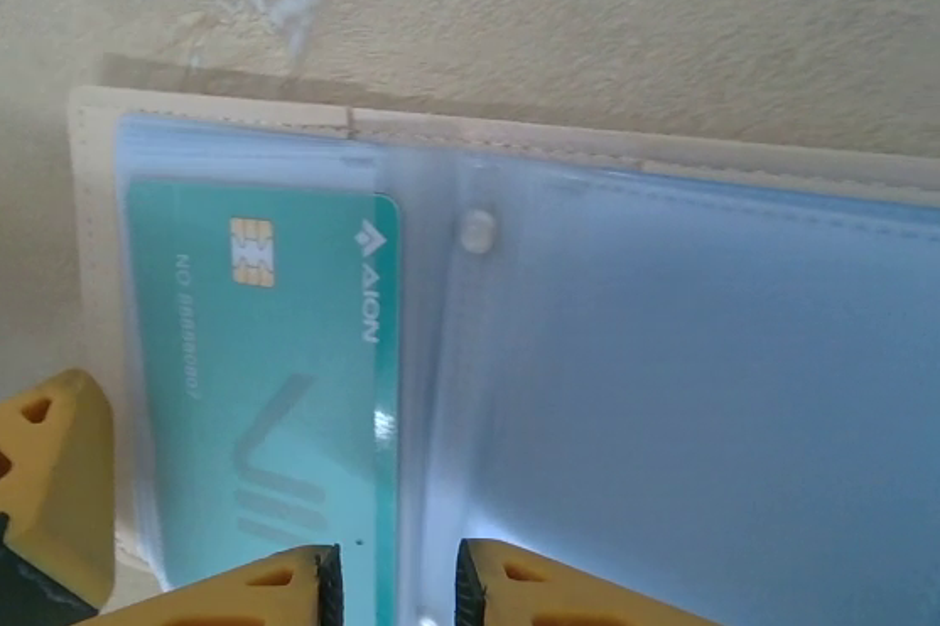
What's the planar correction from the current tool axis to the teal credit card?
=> left by 24 mm, up by 12 mm
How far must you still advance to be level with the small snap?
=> about 27 mm
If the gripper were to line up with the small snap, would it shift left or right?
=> right
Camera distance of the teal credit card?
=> about 115 mm
